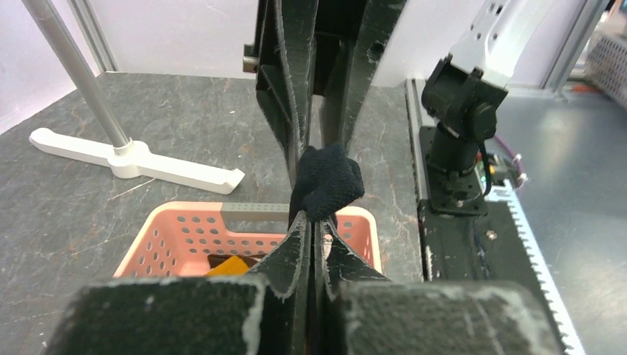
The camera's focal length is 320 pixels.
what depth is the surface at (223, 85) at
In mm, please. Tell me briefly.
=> I'd estimate 697 mm.
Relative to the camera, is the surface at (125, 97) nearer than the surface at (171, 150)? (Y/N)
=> N.
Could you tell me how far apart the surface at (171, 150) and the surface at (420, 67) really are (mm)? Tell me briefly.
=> Close to 529 mm.
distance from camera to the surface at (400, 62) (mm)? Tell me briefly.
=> It's 690 mm away.
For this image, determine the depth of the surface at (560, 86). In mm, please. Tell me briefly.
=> I'd estimate 650 mm.
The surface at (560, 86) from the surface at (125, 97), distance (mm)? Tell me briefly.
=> Roughly 899 mm.
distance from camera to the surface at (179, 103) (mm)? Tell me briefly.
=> I'd say 634 mm.
